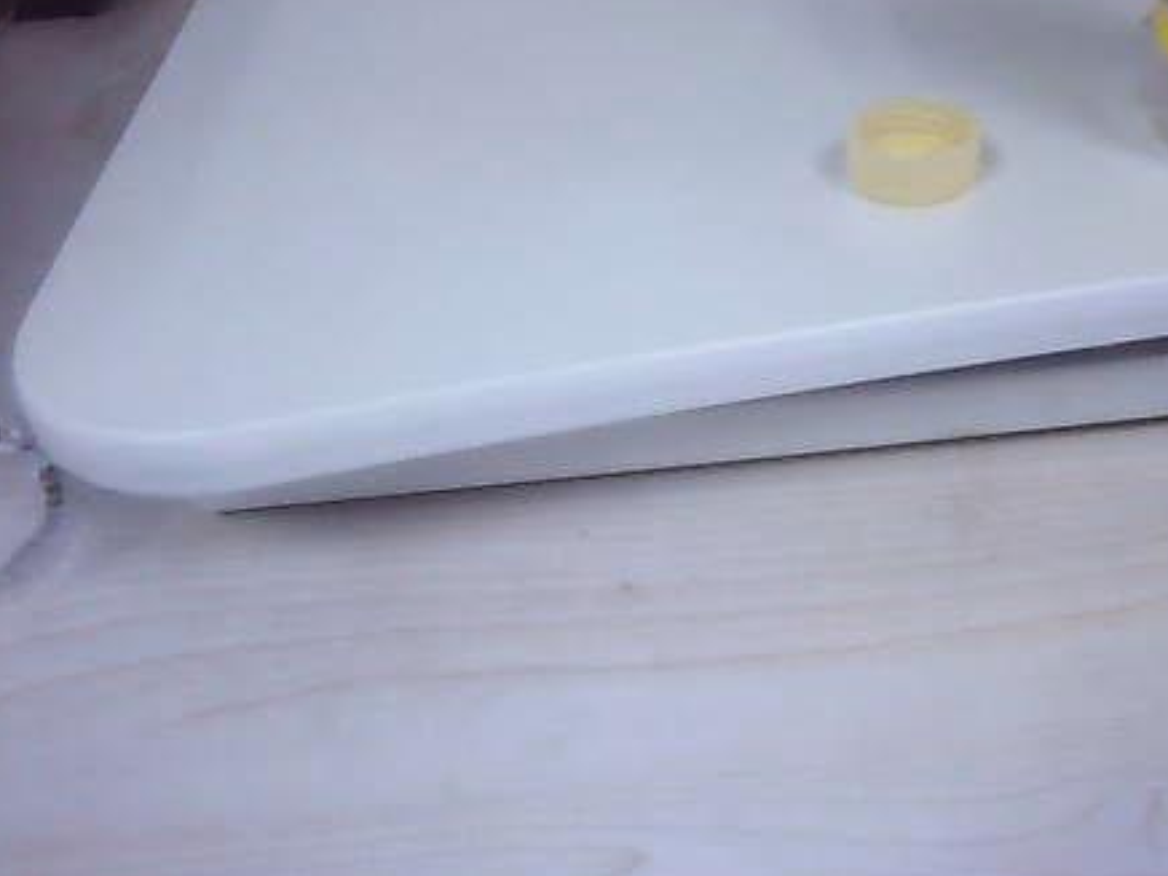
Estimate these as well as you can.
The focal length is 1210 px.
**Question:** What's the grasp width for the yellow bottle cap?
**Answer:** about 0.035 m

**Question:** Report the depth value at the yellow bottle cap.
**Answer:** about 0.300 m

